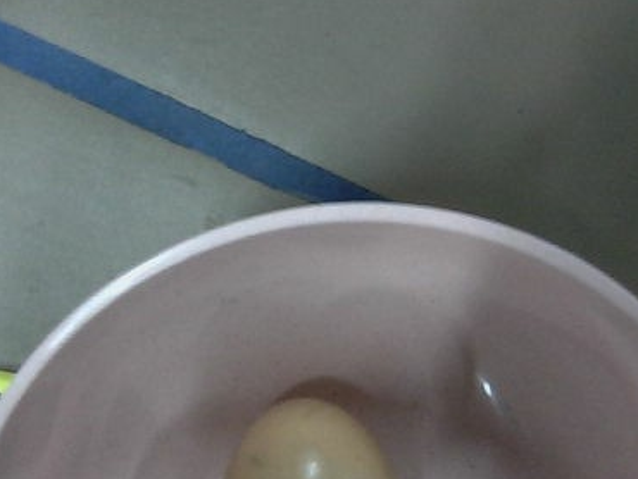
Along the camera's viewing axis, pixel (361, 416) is 8 inches out.
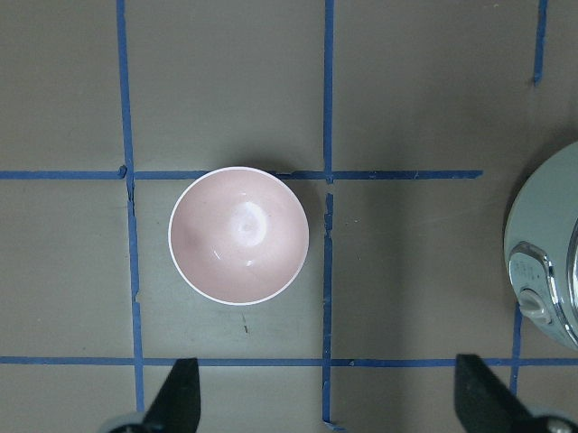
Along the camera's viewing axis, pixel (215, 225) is 20 inches out.
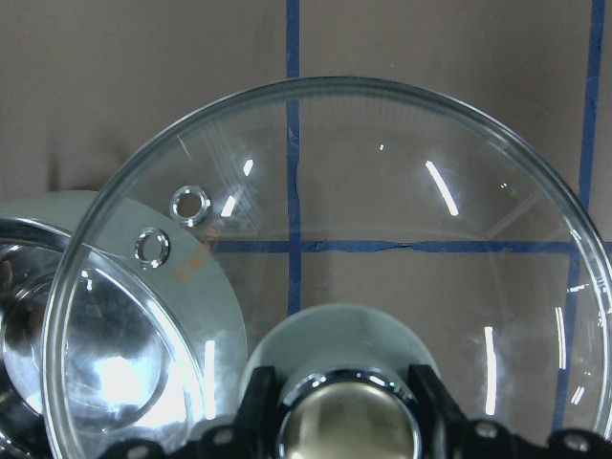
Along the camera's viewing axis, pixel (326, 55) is 14 inches out.
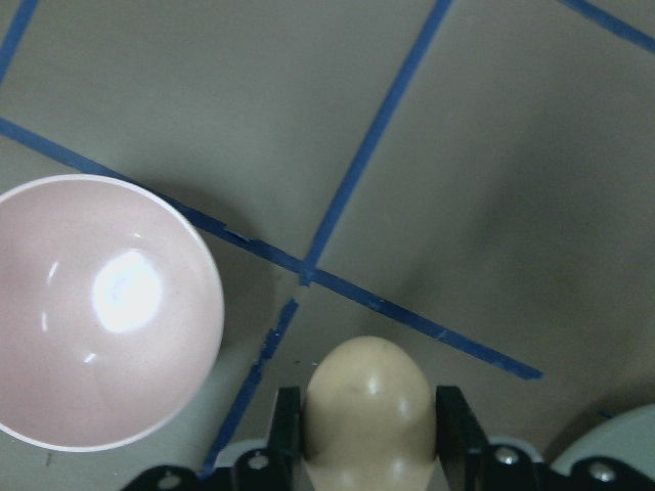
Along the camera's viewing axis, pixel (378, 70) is 13 inches out.
